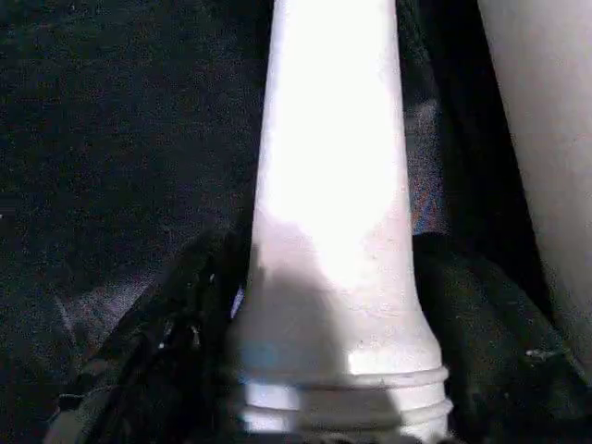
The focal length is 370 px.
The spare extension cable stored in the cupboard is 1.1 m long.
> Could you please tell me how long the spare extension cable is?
1.1 m
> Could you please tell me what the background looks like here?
Dark, mostly black
> Is the spot at (130,32) or the spot at (373,402) the nearer one?
the spot at (373,402)
> Can you see whether the spot at (24,404) or the spot at (443,281) is farther from the camera?
the spot at (24,404)
> What's the camera's distance to the spot at (201,333)? A rough figure will do.
7cm
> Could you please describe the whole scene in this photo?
A brightly lit, pale column-like object with raised rings near its lower end stands out in the middle, with dark gripper parts on either side of it. Part of another pale, smooth object is visible along the right edge. The background is very dark, so little else can be made out.
> Tell me the distance from the camera to the leg at (335,185). A rough figure will do.
8cm
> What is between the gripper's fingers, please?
A white, tapered column-like object with rings
